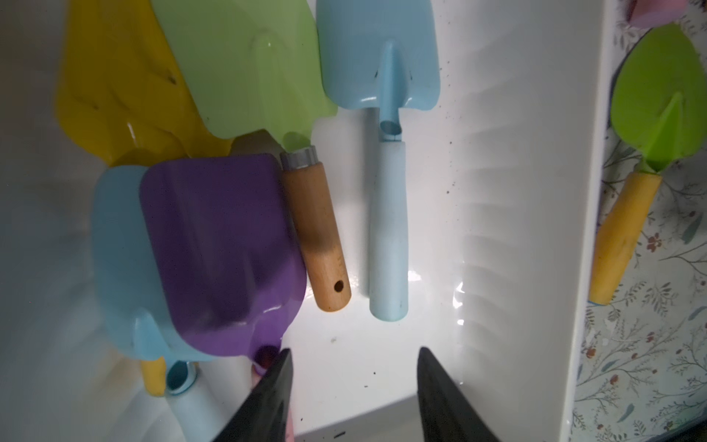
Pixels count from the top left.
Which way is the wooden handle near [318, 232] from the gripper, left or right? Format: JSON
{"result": "left"}

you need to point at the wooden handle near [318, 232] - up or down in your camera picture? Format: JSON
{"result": "up"}

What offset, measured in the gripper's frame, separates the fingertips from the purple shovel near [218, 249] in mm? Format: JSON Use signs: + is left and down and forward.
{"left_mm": 58, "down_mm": -30, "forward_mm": 28}

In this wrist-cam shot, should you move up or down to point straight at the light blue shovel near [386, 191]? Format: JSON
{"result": "up"}

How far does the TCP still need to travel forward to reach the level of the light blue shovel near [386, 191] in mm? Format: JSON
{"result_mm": 62}

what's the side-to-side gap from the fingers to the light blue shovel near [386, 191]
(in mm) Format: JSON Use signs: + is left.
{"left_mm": -18}

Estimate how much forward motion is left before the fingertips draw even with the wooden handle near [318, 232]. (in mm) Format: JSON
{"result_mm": 46}

